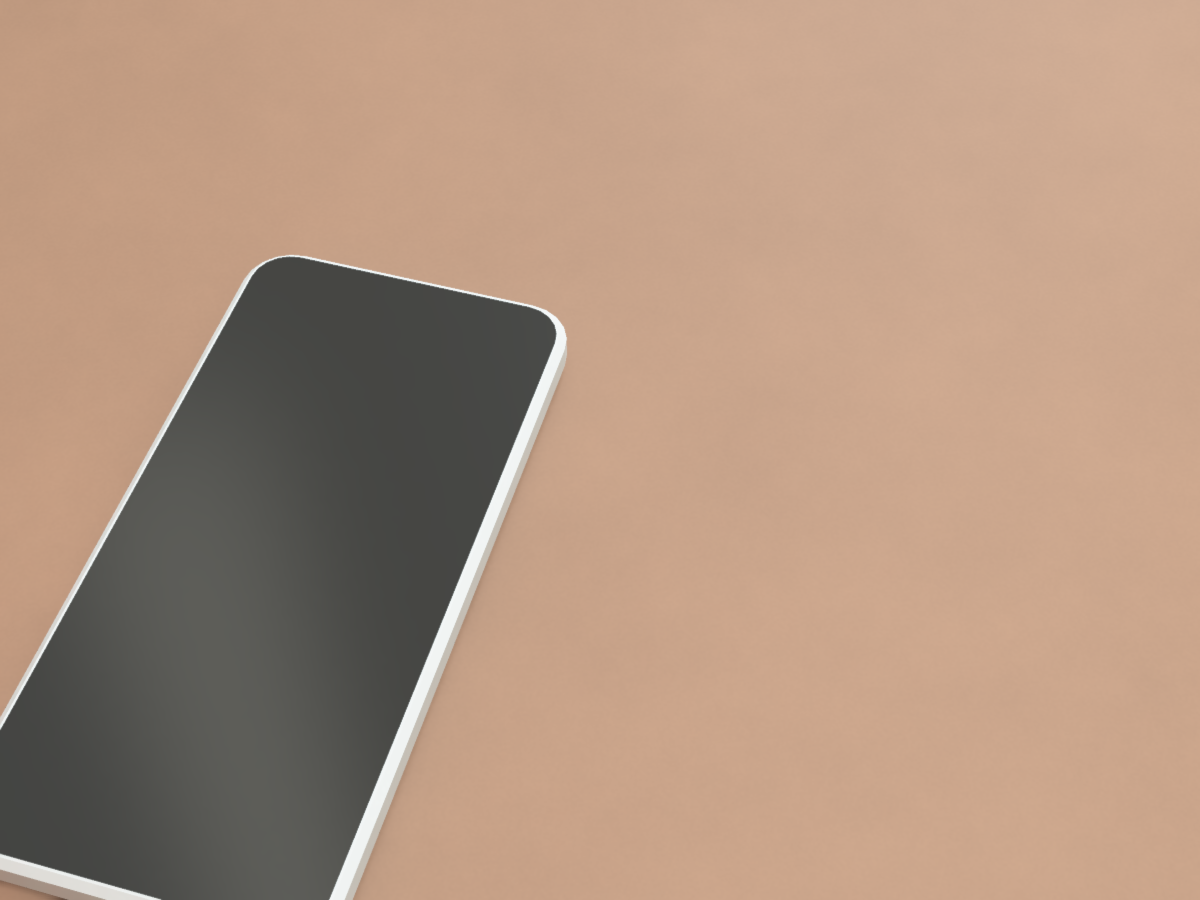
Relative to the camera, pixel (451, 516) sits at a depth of 36.4 cm.
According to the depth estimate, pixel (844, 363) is 39.9 cm from the camera.
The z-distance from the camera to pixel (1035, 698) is 34.9 cm.
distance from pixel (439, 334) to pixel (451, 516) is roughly 4.7 cm
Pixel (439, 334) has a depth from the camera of 39.3 cm.
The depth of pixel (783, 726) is 34.5 cm.
